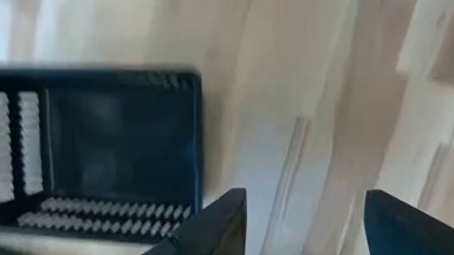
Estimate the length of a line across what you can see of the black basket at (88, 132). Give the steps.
Actual size: about 11.5 cm
Edges: (84, 237), (86, 69)
Size in the image = sqrt((86 - 84)^2 + (237 - 69)^2) = 168 px
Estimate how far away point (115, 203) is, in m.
0.30
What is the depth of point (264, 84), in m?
0.28
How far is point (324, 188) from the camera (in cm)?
28.3
